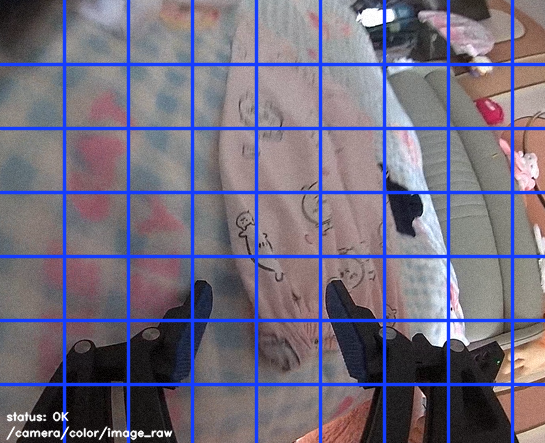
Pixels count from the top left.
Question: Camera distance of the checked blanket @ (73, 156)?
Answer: 0.073 meters

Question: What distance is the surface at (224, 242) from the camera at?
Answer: 0.127 meters

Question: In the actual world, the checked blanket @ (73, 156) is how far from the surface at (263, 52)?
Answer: 0.238 meters

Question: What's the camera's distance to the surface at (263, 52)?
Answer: 0.230 meters

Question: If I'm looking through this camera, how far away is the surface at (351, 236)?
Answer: 0.197 meters

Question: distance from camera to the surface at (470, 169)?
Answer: 0.811 meters

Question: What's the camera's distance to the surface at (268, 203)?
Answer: 0.153 meters

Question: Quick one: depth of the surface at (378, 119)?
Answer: 0.664 meters

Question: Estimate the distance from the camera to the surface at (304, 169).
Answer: 0.190 meters

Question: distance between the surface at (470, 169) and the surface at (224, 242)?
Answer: 1.156 meters

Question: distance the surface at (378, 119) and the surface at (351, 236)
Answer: 0.627 meters

